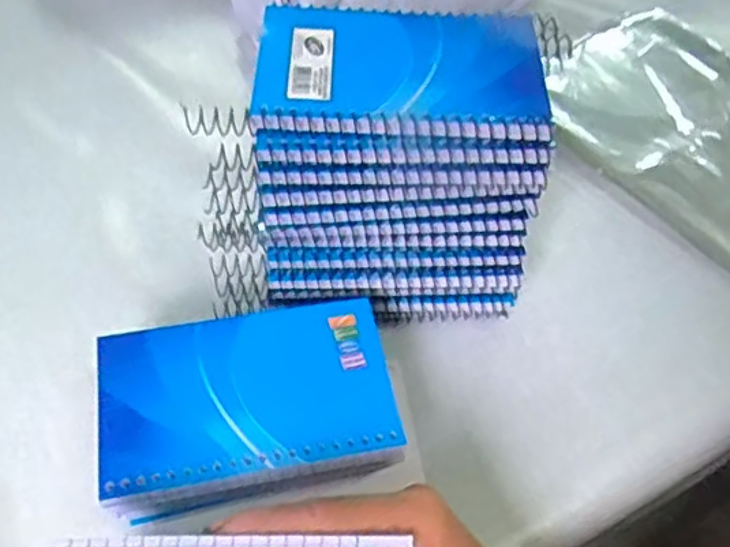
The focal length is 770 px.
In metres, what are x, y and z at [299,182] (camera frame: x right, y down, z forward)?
(-0.029, -0.041, 0.339)

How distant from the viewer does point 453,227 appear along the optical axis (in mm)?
371

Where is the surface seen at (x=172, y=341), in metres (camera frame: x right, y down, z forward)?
(-0.090, 0.032, 0.355)

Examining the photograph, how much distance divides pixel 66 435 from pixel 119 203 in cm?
15.6

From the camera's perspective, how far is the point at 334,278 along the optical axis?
38.6cm

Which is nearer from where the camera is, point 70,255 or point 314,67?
point 314,67

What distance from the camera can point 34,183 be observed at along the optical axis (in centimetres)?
48.2

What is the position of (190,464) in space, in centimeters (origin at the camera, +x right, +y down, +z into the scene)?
(-7.4, 8.1, 32.2)

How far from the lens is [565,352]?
0.419 metres

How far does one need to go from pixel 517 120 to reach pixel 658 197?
0.198 meters

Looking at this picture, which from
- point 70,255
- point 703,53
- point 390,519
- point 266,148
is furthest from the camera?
point 703,53

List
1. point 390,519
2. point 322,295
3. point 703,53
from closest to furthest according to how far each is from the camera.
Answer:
point 390,519, point 322,295, point 703,53

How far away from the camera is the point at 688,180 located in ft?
1.588

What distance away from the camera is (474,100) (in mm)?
335

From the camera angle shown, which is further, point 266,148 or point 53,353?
point 53,353

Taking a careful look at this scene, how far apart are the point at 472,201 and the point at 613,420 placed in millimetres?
139

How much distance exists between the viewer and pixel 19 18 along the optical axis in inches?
22.93

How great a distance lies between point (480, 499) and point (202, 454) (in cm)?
13.4

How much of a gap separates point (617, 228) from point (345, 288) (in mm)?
188

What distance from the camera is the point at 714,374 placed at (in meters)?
0.417

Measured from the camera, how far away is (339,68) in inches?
13.56

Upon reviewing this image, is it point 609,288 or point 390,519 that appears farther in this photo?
point 609,288

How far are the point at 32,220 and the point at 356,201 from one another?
22.9 cm
